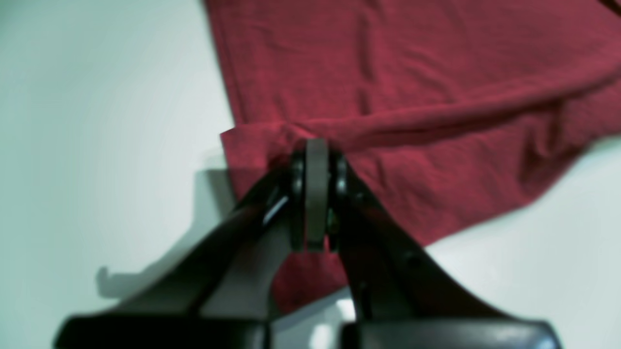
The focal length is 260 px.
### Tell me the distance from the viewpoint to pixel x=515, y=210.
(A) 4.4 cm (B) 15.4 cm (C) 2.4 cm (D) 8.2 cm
B

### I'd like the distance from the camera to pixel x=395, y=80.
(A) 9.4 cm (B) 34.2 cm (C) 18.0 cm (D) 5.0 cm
C

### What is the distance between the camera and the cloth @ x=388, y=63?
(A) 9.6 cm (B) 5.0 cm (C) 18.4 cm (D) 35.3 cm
C

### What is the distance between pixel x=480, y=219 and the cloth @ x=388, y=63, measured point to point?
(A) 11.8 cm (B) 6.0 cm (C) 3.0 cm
A

